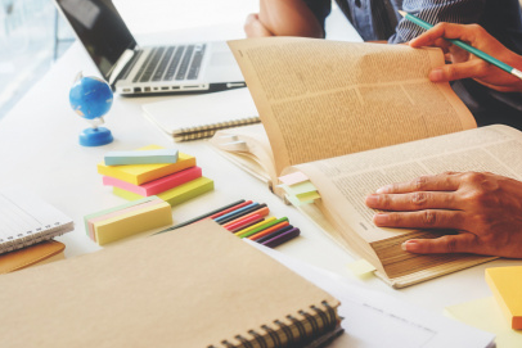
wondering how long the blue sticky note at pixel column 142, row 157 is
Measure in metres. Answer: close to 0.073 metres
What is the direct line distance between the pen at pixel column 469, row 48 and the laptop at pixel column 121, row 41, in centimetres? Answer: I'd say 53.6 centimetres.
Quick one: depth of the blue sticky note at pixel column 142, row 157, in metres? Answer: Around 0.944 metres.
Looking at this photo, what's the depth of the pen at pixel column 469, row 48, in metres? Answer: Roughly 1.016 metres.
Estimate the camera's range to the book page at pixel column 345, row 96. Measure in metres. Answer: Estimated at 0.967 metres.
